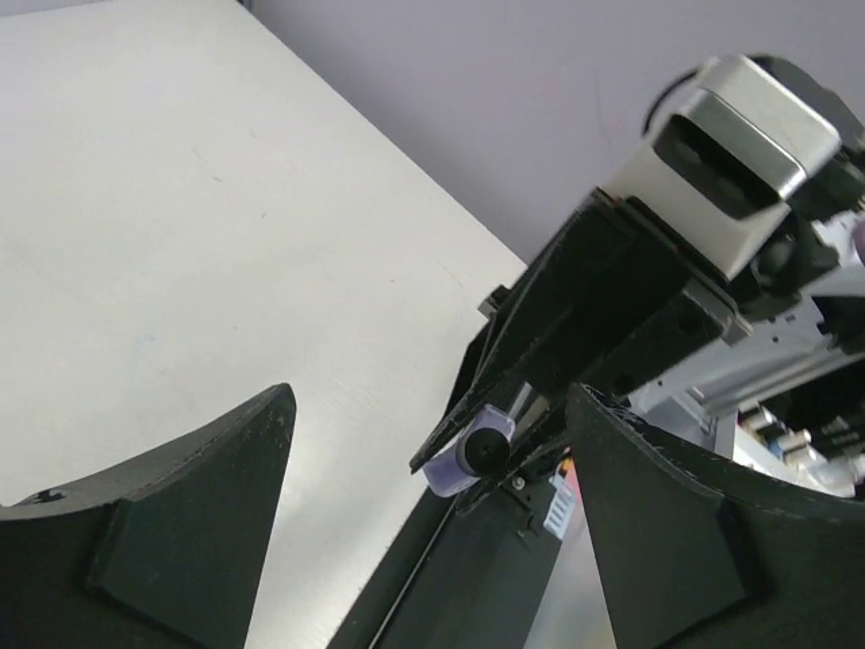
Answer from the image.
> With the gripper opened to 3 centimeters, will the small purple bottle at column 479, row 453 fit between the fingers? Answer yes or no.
Yes
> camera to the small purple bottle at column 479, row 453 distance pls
Approx. 19.2 centimeters
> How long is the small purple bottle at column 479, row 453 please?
Approx. 4.1 centimeters
